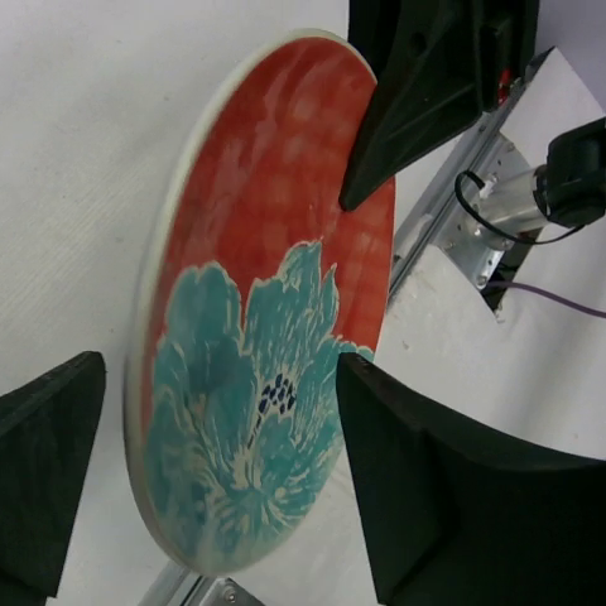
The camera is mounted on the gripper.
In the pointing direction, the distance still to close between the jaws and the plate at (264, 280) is 57 mm.
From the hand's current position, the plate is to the right.
